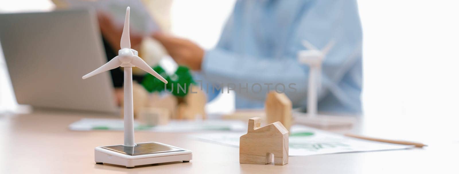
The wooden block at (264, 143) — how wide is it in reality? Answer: 2.0in
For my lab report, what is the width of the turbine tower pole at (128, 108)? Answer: 0.4in
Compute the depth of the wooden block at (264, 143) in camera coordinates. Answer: 27.6in
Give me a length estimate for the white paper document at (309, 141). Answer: 11.3in
